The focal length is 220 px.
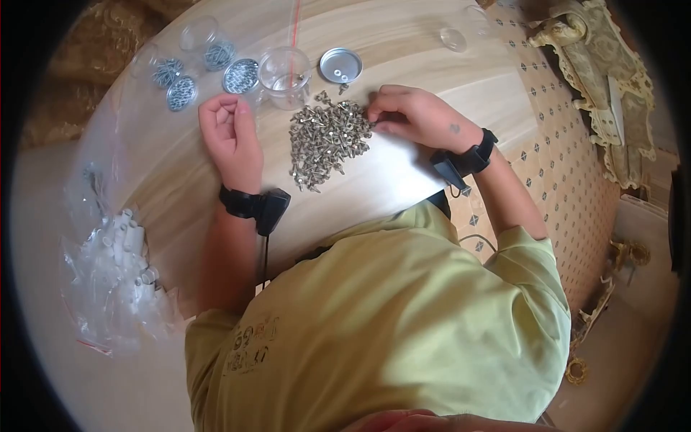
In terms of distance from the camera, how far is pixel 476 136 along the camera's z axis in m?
0.243

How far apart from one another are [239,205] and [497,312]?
1.063ft

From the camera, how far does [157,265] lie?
12.90 inches

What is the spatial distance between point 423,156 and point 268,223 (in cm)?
26.8

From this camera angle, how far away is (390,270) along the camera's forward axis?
213 mm

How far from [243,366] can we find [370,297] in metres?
0.150

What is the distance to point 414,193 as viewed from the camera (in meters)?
0.357

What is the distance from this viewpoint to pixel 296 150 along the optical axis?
0.314 meters

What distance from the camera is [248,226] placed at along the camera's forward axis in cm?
30.0

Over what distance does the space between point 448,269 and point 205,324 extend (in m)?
0.342

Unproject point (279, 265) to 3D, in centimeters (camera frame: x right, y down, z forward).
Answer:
(-11.8, 7.7, 36.9)

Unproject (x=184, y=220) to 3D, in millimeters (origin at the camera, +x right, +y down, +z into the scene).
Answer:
(-294, -2, 320)

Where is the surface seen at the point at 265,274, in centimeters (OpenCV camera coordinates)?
(-13.5, 8.6, 33.9)

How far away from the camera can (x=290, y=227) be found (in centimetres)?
34.7

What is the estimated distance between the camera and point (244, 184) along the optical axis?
0.874ft

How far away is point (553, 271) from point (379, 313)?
260 mm

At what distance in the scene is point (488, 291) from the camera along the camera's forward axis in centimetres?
16.9

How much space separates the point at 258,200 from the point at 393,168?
8.25 inches
